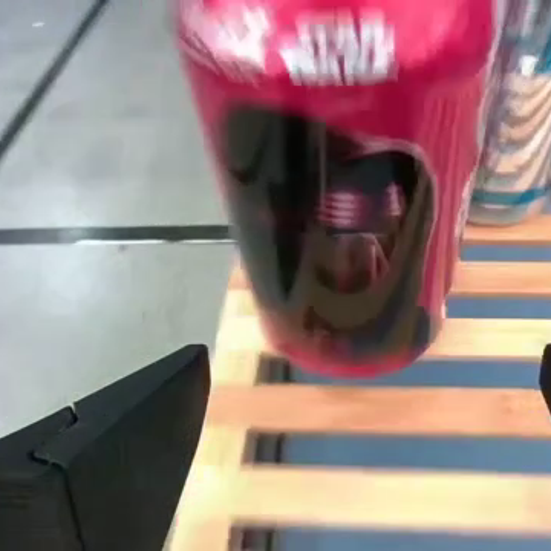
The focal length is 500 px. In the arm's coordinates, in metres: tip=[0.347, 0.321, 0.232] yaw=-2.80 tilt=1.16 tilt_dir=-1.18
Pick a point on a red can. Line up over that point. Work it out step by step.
Red can: pixel (334, 182)
Where the gripper would land: (387, 494)
Gap right in the image ≈ -0.006 m
Gap up in the image ≈ 0.025 m
Image right, in the arm's axes = (cos(yaw), sin(yaw)) = (cos(-2.80), sin(-2.80)) = (-0.942, -0.335)
Image up, in the arm's axes = (-sin(yaw), cos(yaw)) = (0.335, -0.942)
Move = gap right × image right + gap up × image up = -0.006 × (-0.942, -0.335) + 0.025 × (0.335, -0.942) = (0.014, -0.022) m
Target = tip + move = (0.347, 0.321) + (0.014, -0.022) = (0.361, 0.299) m
Length of the move = √(0.014² + (-0.022)²) = 0.026 m
Lined up to begin with (within 0.02 m)? 0.026 ≥ 0.02, so no
